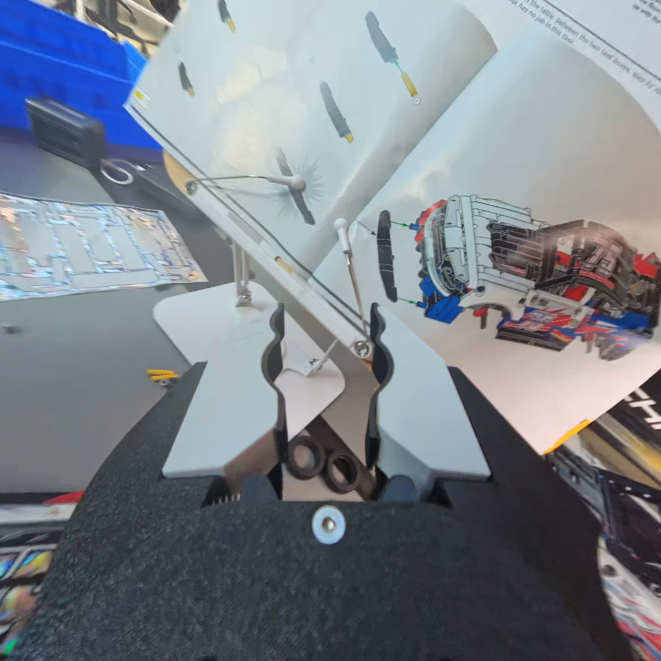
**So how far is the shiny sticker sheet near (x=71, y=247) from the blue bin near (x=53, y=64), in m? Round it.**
Just about 0.27 metres.

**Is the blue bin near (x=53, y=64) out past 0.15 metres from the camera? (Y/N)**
Y.

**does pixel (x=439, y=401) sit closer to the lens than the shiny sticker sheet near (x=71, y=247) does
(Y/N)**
Y.

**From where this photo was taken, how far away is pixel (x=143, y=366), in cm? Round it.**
Estimated at 28 centimetres.

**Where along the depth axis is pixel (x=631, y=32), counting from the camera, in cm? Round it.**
That's 17 centimetres.

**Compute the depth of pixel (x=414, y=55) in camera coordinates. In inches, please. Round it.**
It's roughly 7 inches from the lens.

